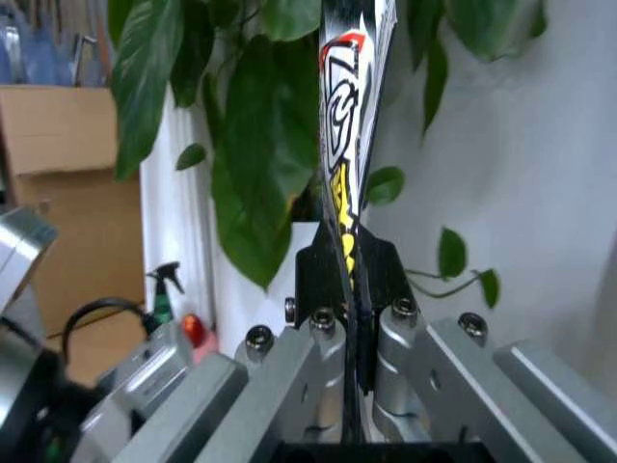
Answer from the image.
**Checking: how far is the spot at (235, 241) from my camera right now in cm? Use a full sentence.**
Measured from the camera, the spot at (235, 241) is 50.0 cm away.

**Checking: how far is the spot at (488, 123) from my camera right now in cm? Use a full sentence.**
Measured from the camera, the spot at (488, 123) is 76.1 cm away.

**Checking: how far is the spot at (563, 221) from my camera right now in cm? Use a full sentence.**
Measured from the camera, the spot at (563, 221) is 68.1 cm away.

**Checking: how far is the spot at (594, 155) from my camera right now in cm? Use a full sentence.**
Measured from the camera, the spot at (594, 155) is 63.1 cm away.

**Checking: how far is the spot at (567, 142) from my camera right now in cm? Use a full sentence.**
Measured from the camera, the spot at (567, 142) is 65.8 cm away.

